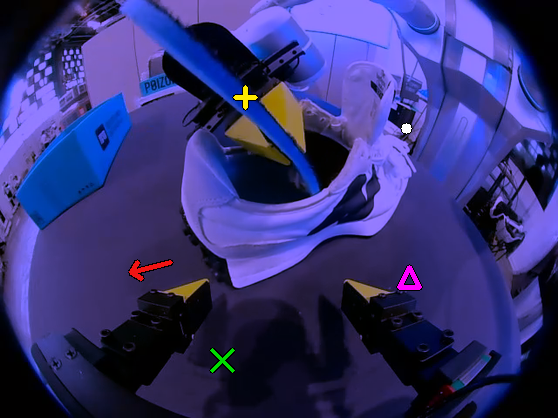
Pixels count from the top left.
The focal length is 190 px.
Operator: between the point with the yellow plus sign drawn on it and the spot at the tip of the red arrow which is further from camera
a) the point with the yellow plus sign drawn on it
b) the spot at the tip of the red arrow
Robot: b
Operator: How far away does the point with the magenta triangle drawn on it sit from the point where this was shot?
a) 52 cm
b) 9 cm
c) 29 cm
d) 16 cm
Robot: d
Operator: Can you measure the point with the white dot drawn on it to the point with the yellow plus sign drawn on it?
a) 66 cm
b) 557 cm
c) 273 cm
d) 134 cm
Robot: c
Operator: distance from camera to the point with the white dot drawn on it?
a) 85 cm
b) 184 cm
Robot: b
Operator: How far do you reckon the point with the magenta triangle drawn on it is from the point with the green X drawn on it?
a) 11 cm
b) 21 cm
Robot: b
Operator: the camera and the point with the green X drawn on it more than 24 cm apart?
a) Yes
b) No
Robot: b
